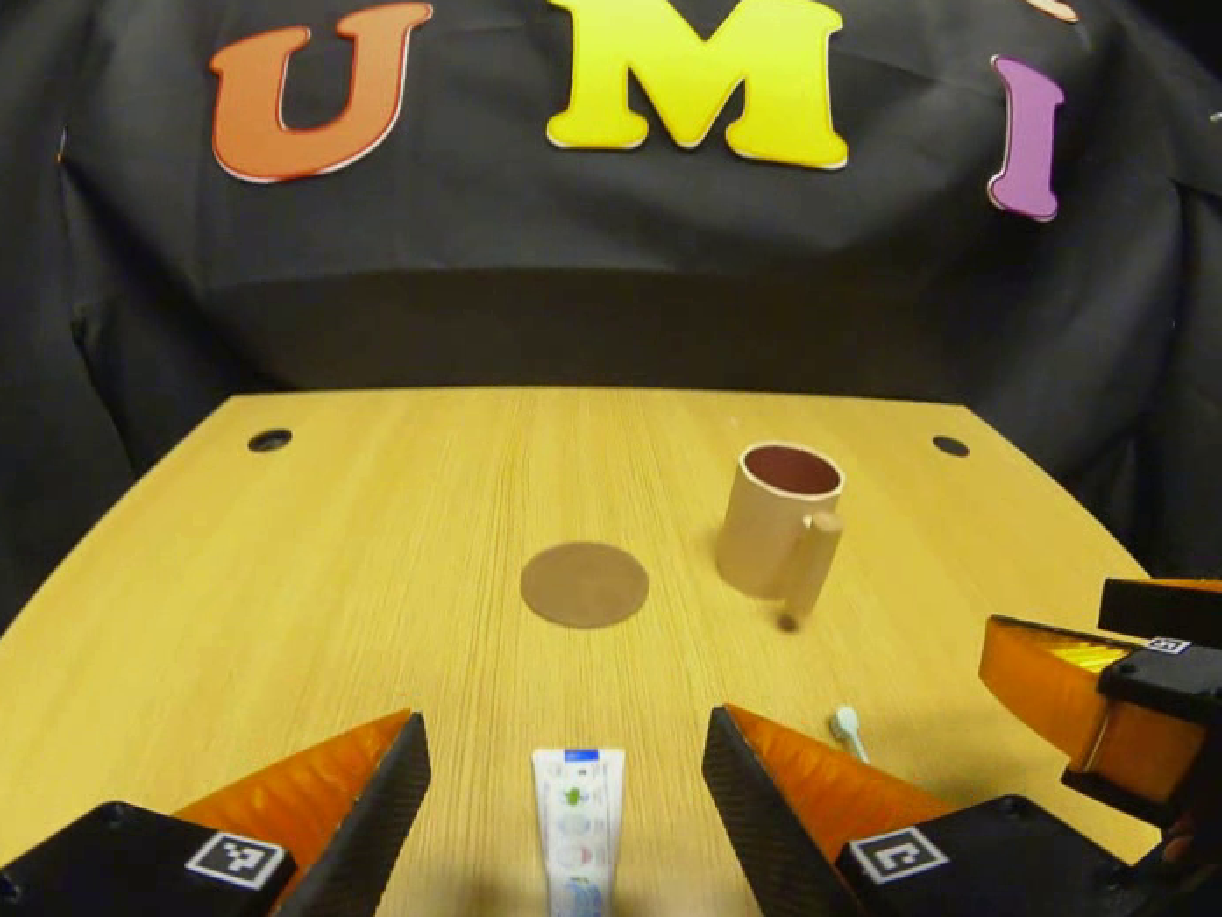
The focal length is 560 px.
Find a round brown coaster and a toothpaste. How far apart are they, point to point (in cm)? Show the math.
Round brown coaster: pixel (584, 584), depth ≈ 38.3 cm
Toothpaste: pixel (577, 865), depth ≈ 20.5 cm
Difference in the image plane ≈ 12.3 cm
Depth difference = 38.3 − 20.5 = 17.8 cm
Straight-line distance = √(difference in the image plane² + depth difference²) = √(12.3² + 17.8²) = 21.6 cm
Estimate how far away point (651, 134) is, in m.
0.49
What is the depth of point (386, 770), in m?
0.11
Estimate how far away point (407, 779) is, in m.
0.12
